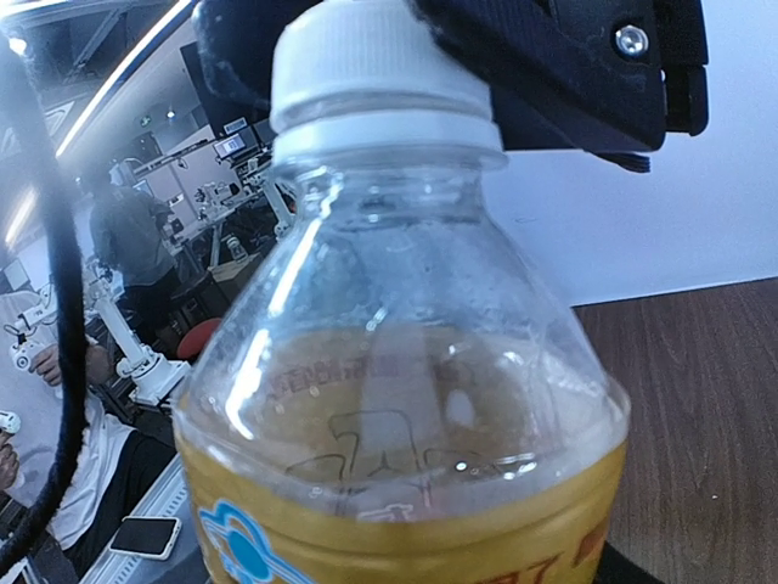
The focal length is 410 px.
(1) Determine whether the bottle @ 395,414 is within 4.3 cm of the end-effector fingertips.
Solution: No
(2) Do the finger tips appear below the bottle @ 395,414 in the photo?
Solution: Yes
